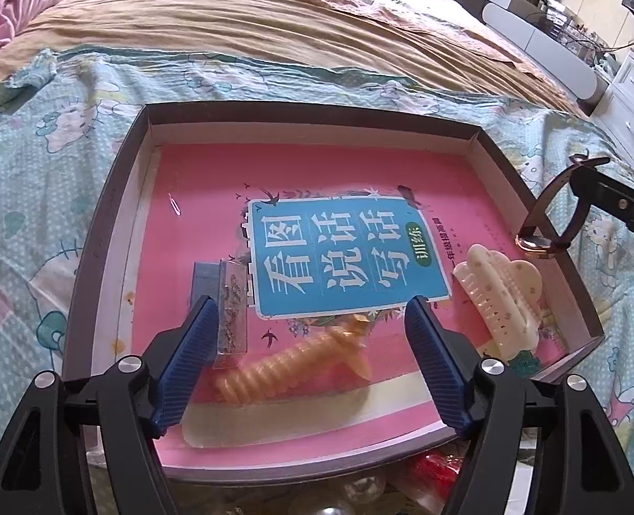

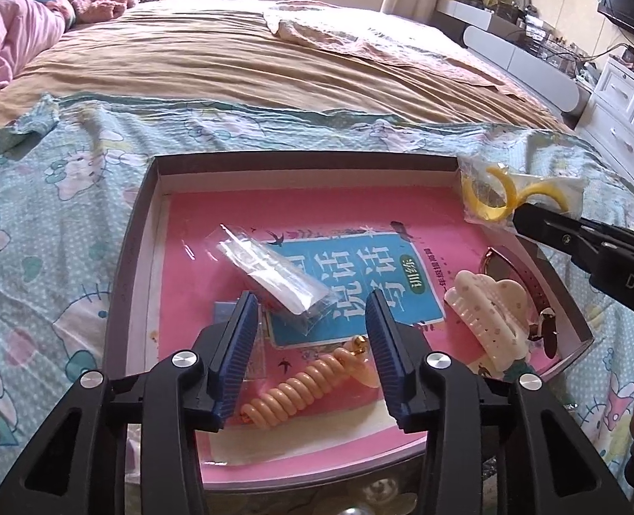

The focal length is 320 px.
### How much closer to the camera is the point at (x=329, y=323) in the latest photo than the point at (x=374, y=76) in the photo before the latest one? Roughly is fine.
145 mm

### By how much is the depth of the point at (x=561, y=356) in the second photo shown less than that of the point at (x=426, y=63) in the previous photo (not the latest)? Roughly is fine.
233 mm

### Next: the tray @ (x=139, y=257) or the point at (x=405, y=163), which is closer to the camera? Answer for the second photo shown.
the tray @ (x=139, y=257)

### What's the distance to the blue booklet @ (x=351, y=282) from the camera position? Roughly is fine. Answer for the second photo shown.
218 mm

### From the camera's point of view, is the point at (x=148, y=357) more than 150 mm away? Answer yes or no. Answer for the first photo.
no

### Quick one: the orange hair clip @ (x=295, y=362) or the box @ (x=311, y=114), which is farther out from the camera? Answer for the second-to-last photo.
the box

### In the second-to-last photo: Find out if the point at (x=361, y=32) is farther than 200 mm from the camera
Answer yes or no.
yes

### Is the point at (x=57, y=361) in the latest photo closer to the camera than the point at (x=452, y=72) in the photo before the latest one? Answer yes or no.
yes

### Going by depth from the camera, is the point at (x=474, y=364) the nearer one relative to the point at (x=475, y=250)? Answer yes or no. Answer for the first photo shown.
yes

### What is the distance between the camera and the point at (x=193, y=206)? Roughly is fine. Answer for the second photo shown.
242 mm

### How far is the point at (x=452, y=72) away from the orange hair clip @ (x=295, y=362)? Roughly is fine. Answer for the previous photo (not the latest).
516 mm

